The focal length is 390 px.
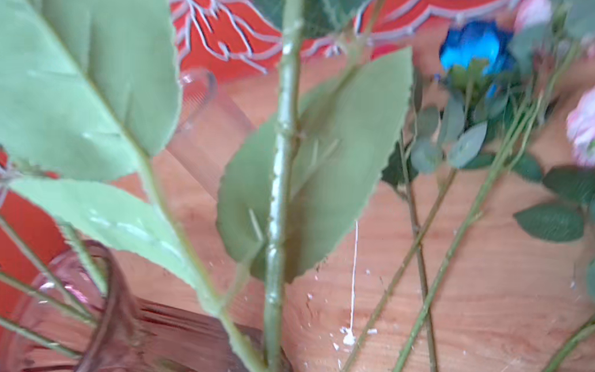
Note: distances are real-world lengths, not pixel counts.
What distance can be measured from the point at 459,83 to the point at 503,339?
0.229 m

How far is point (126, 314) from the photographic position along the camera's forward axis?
0.677 ft

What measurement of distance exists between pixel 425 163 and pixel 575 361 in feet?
0.646

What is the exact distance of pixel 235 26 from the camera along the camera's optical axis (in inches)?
24.19

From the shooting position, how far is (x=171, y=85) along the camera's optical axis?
0.084m

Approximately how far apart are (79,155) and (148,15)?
3.3cm

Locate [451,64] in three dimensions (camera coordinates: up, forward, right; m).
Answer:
(0.110, 0.396, 0.148)

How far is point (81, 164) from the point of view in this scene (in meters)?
0.085

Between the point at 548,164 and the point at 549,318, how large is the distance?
126 mm

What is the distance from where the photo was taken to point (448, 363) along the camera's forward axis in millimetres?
300

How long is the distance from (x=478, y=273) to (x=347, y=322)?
0.117 metres

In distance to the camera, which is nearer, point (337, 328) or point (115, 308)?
point (115, 308)

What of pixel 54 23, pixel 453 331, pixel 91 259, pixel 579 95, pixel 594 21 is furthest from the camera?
pixel 579 95

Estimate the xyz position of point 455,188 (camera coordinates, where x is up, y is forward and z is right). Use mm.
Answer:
(-3, 376, 146)

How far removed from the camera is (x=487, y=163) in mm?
368

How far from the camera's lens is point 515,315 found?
0.297 m

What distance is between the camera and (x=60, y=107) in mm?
79

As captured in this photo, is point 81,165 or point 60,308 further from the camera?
point 60,308

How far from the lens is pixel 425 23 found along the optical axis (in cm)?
52.8

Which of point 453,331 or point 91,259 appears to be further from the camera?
point 453,331

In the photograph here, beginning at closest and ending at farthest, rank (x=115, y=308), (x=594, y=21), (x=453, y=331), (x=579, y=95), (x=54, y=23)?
1. (x=54, y=23)
2. (x=115, y=308)
3. (x=453, y=331)
4. (x=594, y=21)
5. (x=579, y=95)

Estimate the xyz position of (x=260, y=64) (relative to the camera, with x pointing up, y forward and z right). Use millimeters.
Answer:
(191, 663, -66)
